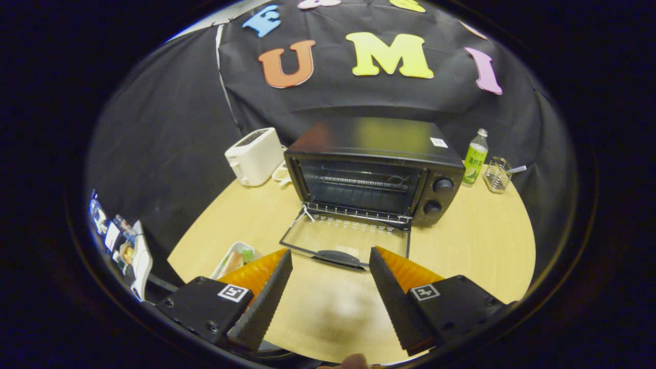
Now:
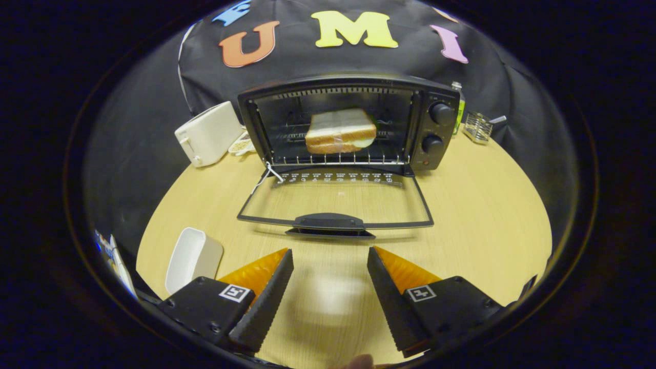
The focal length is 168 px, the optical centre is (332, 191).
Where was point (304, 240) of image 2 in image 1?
[322, 263]
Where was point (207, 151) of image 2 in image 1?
[253, 175]
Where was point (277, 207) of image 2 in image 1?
[307, 238]
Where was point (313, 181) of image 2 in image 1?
[336, 223]
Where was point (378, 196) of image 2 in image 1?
[382, 240]
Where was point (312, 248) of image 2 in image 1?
[328, 270]
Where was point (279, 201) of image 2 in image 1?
[309, 233]
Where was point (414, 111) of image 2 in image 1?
[420, 184]
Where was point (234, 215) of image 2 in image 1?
[277, 240]
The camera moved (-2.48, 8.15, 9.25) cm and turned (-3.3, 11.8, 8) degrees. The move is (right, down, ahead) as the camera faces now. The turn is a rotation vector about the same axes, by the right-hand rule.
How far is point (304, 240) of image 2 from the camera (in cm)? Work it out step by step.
Match in image 1: (322, 263)
Lens distortion: too large to triangulate
Depth ~ 22.0 cm
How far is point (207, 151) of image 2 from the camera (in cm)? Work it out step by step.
Match in image 1: (253, 175)
Lens distortion: too large to triangulate
Depth ~ 35.2 cm
